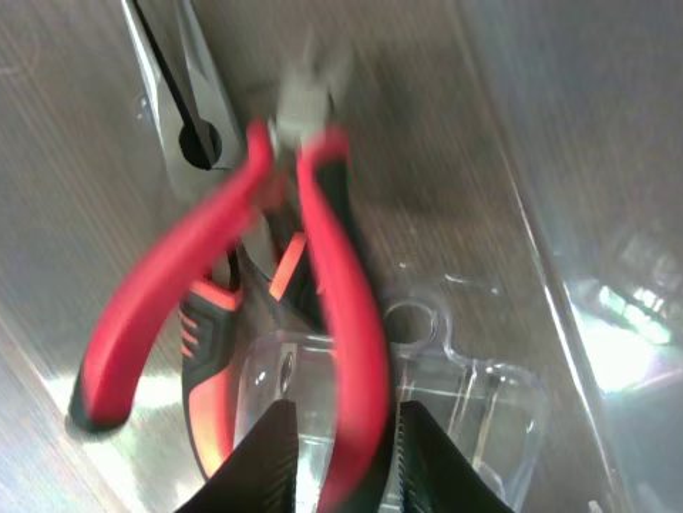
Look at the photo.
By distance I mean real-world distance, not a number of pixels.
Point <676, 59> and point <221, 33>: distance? ~11.5 cm
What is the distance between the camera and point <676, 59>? ~11.4 cm
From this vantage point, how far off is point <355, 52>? ~11.8 cm
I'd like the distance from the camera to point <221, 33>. ~11.7 cm
